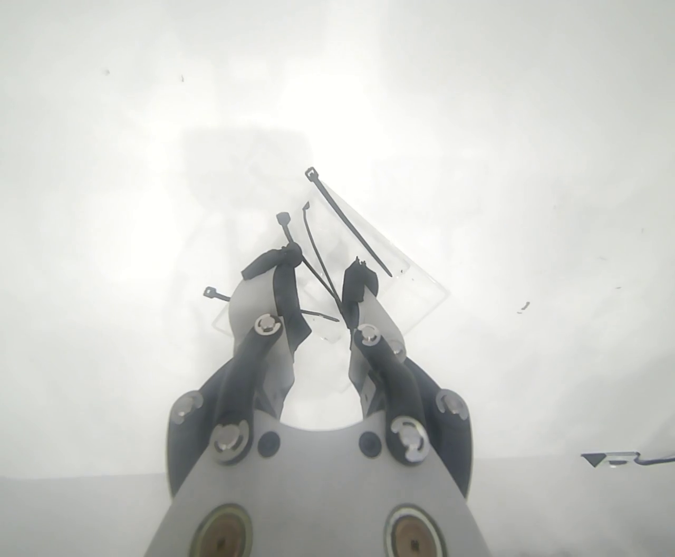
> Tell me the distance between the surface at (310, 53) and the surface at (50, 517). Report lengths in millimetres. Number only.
479
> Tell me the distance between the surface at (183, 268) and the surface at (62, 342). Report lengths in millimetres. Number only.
112
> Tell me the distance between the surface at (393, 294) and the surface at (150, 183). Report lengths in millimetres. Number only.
171
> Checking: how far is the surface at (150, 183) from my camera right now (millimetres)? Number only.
134
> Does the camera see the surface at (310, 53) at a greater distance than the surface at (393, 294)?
no
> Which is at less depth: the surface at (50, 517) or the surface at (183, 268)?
surface at (183, 268)
